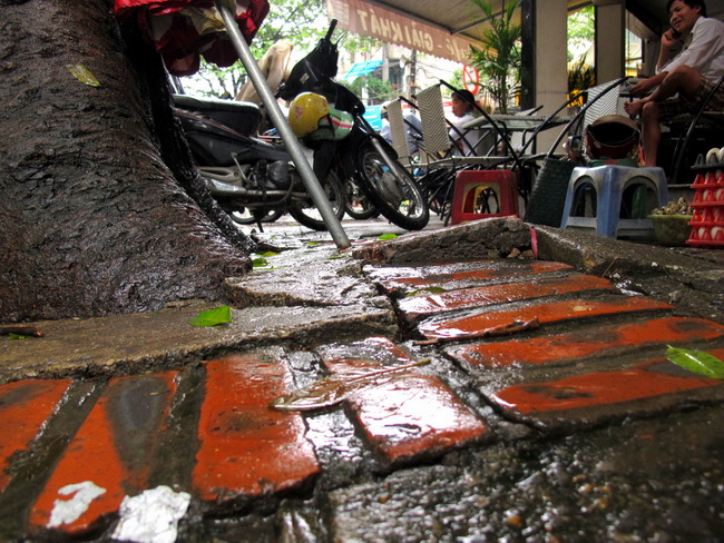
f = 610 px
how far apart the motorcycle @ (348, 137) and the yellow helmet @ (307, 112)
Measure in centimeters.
28.5 centimeters
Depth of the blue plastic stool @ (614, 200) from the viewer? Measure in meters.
2.259 meters
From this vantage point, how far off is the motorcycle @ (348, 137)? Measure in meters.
3.102 meters
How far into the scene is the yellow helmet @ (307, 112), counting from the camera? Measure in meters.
2.896 meters
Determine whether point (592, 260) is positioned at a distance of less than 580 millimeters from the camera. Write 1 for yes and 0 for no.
0
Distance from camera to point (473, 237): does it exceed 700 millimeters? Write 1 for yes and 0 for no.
1
